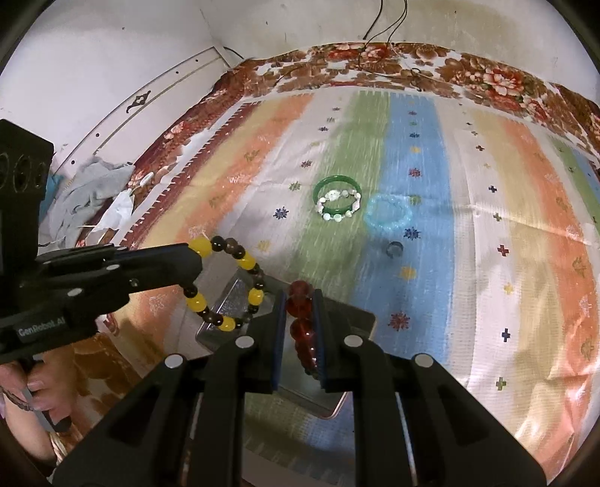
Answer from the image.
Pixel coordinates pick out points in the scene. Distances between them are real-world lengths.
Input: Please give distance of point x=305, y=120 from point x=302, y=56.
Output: roughly 642 millimetres
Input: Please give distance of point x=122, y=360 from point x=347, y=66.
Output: roughly 1067 millimetres
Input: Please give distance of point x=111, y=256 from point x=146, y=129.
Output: roughly 949 millimetres
